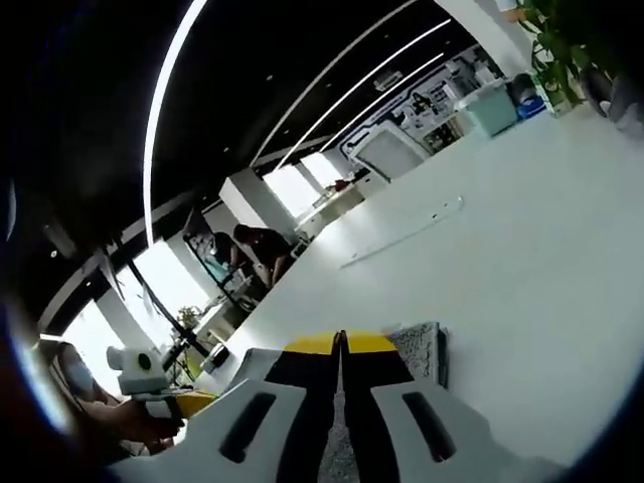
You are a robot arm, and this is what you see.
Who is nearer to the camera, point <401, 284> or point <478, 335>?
Point <478, 335>.
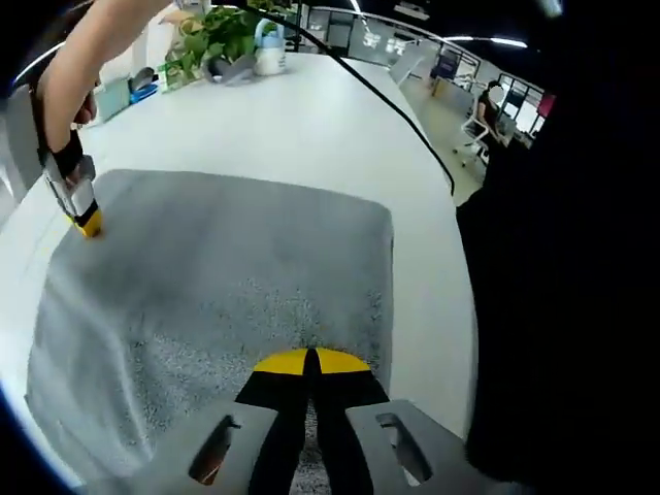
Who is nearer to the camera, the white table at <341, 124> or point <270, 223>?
Point <270, 223>.
